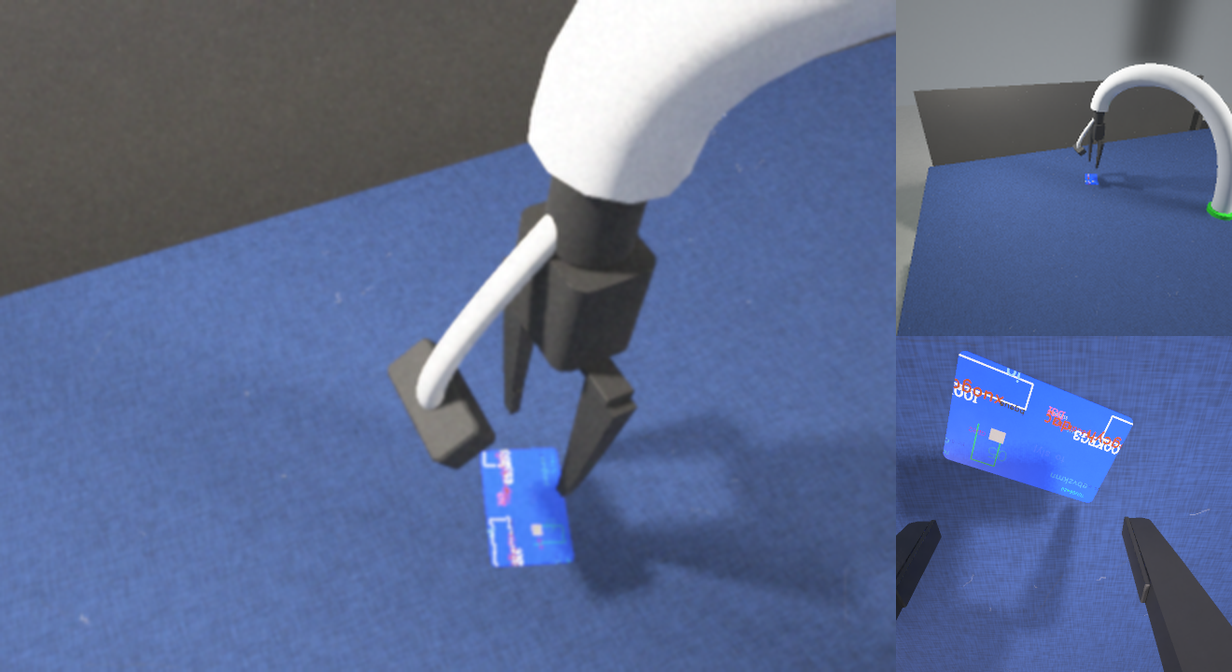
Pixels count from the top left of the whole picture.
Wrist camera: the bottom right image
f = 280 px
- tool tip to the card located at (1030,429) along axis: 7 cm
